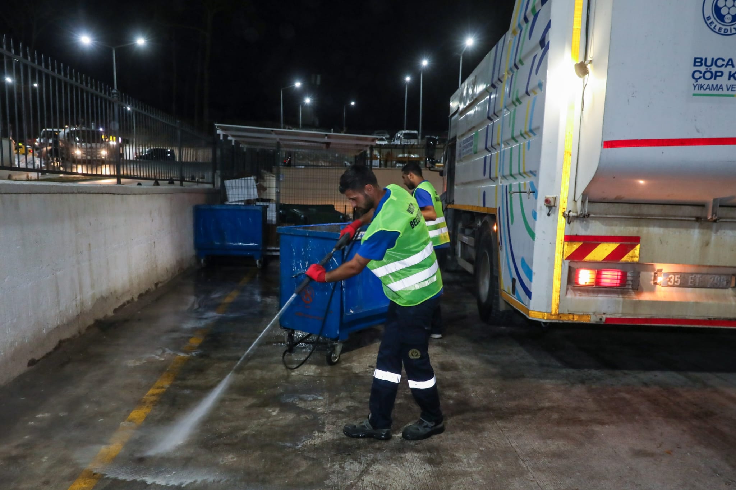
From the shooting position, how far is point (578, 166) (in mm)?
4367

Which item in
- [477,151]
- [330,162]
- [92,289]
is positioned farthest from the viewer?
[330,162]

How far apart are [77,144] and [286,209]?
597 cm

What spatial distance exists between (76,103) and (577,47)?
539 centimetres

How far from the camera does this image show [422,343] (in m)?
3.45

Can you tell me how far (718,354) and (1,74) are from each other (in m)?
7.30

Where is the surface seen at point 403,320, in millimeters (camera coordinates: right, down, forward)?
(227, 493, 3455)

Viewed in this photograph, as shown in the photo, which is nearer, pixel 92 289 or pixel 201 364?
pixel 201 364

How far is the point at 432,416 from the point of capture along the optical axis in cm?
356

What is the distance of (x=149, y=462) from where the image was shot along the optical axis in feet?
10.4

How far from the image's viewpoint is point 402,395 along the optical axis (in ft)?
14.1

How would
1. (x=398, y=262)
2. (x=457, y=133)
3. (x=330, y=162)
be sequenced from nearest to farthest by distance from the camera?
(x=398, y=262)
(x=457, y=133)
(x=330, y=162)

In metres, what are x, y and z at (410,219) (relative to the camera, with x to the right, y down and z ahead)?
(0.27, -0.16, 3.40)

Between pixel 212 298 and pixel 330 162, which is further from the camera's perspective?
pixel 330 162

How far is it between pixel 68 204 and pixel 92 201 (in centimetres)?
55

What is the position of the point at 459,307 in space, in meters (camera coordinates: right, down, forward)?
(1.27, 0.87, 7.45)

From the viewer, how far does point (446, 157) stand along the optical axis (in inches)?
366

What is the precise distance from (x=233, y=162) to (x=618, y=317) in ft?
32.9

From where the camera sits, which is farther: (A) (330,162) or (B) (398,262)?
(A) (330,162)

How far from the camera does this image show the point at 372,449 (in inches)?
134

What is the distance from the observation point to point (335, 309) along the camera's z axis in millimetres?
4902

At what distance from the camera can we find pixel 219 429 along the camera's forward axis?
362 cm

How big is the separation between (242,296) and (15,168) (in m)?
3.56
